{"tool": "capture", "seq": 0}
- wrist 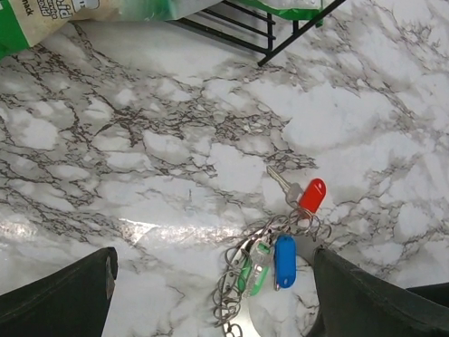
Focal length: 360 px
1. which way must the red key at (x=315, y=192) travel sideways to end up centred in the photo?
left
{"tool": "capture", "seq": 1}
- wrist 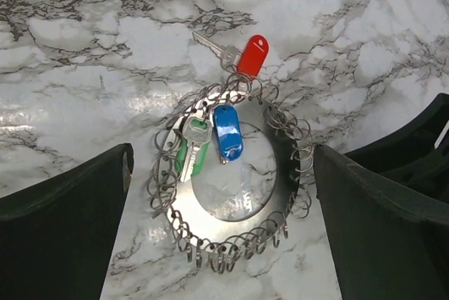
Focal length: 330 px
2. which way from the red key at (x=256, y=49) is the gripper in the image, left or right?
left
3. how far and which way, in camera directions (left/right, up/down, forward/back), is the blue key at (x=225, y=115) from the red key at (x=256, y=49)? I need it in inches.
1.1 left, then 2.4 down, then 1.2 back
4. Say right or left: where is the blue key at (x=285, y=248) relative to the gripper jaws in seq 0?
right
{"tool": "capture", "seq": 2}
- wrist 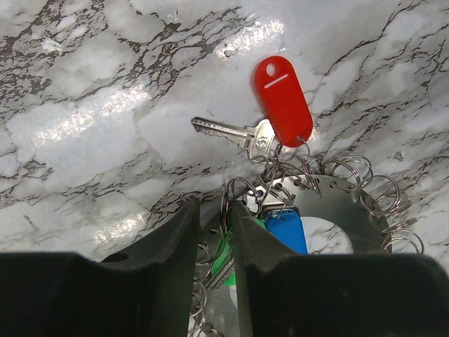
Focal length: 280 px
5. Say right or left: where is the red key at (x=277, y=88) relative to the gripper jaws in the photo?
right
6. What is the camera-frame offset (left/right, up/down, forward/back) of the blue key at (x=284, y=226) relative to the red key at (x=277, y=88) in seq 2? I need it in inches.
0.3 right, then 2.9 down, then 0.7 forward
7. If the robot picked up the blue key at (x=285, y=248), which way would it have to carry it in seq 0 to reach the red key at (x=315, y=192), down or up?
up
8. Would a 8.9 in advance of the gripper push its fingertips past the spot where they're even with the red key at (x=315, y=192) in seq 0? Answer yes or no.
Yes.
